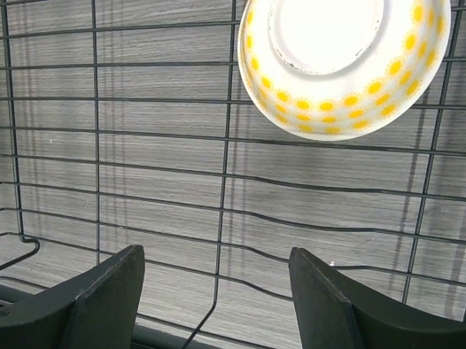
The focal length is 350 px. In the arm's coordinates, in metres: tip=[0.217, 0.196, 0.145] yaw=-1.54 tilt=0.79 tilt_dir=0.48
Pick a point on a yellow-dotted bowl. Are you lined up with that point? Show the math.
Yellow-dotted bowl: at (332, 70)
Going straight down, the gripper lands at: (284, 207)
Gap right in the image ~ 0.038 m
Gap up in the image ~ 0.084 m
Image right, in the arm's axes = (cos(yaw), sin(yaw)) = (cos(-1.54), sin(-1.54)) = (0.031, -1.000)
Image up, in the arm's axes = (-sin(yaw), cos(yaw)) = (1.000, 0.031)
Move = gap right * image right + gap up * image up = 0.038 * (0.031, -1.000) + 0.084 * (1.000, 0.031) = (0.085, -0.035) m
New position = tip + move = (0.217, 0.196) + (0.085, -0.035) = (0.302, 0.161) m
Length of the move = sqrt(0.085**2 + (-0.035)**2) = 0.092 m
Lined up (within 0.02 m)? 0.092 >= 0.02, so no
